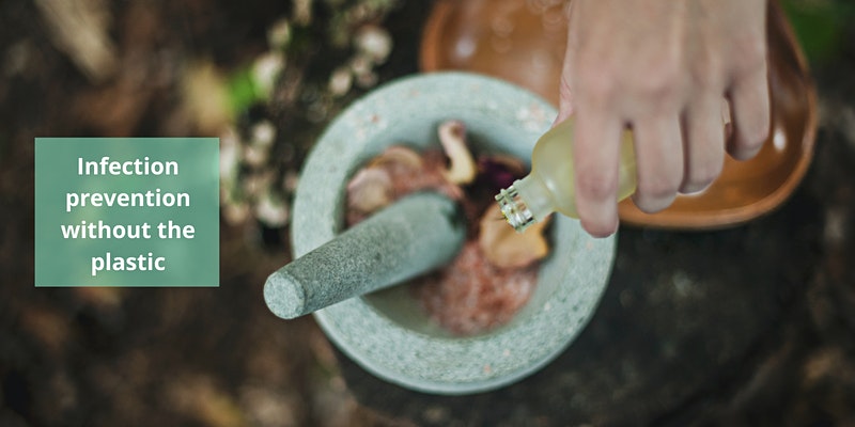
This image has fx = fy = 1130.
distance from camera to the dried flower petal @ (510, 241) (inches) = 20.9
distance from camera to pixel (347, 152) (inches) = 20.4
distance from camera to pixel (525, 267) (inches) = 21.5
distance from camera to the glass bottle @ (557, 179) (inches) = 17.4
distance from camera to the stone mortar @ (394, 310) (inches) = 20.9
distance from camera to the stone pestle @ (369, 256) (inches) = 18.5
